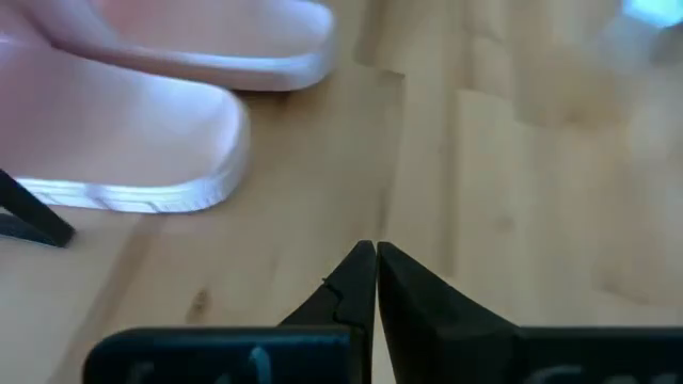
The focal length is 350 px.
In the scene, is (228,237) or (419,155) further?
(419,155)

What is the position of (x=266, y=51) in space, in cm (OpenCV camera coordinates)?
(-5.0, -9.2, 22.1)

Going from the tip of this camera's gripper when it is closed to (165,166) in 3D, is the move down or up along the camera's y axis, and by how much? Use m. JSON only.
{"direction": "up", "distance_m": 0.033}

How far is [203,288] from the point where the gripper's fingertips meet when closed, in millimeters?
107

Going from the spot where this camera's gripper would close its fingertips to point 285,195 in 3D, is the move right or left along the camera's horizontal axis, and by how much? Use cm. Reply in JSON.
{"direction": "left", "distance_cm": 4.5}

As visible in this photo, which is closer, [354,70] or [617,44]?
[354,70]

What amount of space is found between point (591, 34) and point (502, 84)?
143 mm

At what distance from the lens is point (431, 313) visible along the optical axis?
63 millimetres

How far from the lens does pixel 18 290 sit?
161 mm

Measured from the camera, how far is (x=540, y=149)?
0.251 meters

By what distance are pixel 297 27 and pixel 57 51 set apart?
0.144 metres

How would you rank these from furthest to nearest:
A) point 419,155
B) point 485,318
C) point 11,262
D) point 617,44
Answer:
1. point 617,44
2. point 419,155
3. point 11,262
4. point 485,318

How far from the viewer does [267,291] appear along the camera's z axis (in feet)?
0.580

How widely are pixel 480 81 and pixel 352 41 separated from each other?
0.358 ft

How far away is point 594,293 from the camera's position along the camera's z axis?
20.1 centimetres

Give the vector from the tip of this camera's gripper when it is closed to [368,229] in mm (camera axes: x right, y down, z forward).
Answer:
(4, 1, 92)

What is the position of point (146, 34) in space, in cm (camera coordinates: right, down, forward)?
(-12.4, -10.1, 21.5)

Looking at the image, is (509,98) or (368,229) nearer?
(368,229)

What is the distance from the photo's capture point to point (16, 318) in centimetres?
15.6

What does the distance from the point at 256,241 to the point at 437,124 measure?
15.1 centimetres

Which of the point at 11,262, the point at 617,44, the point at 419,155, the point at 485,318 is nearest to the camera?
the point at 485,318

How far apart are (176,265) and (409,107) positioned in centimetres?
18.4

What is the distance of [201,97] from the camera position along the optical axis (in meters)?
0.198

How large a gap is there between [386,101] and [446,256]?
0.395 feet

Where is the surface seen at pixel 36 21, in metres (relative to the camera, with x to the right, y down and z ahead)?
(-0.180, -0.101, 0.201)

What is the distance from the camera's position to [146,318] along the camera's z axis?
0.536ft

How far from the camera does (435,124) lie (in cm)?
25.0
